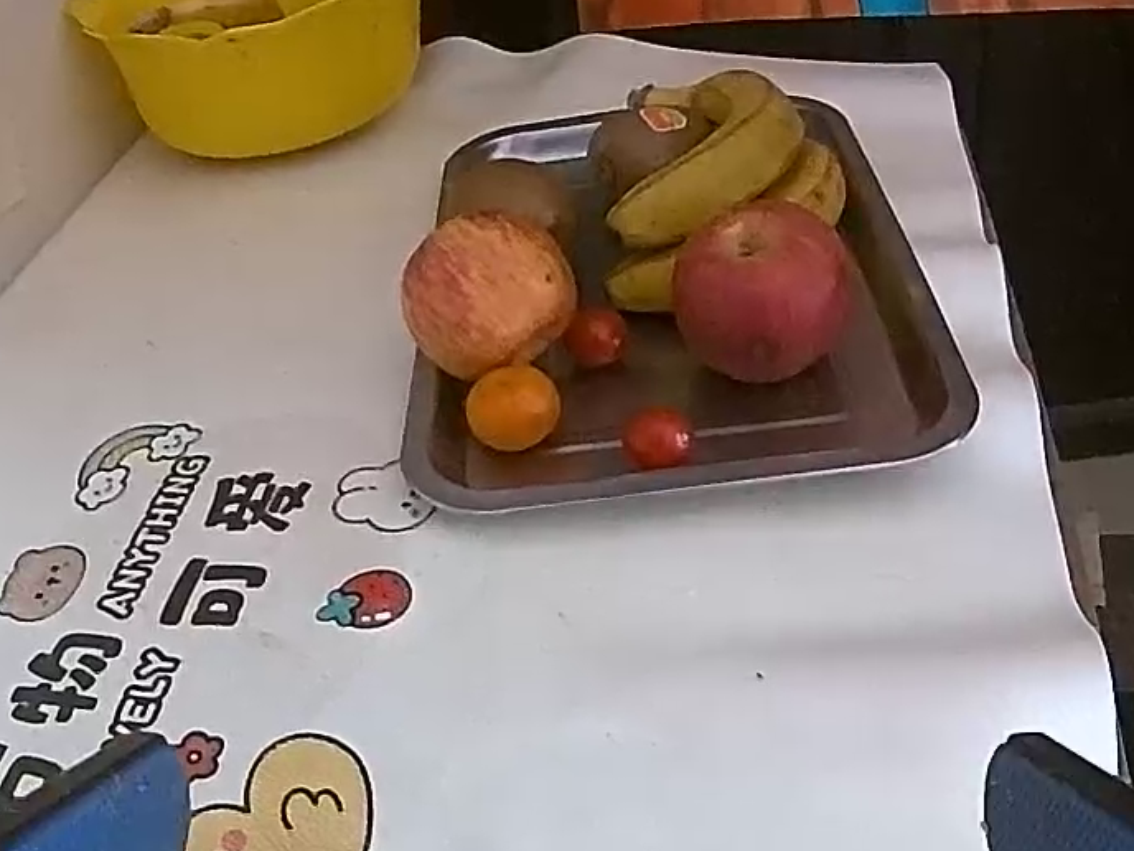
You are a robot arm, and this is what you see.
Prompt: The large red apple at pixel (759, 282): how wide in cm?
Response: 6.4 centimeters.

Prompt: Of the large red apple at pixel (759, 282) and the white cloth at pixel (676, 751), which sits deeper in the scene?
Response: The large red apple.

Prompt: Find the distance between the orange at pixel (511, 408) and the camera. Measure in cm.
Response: 43.5 centimeters.

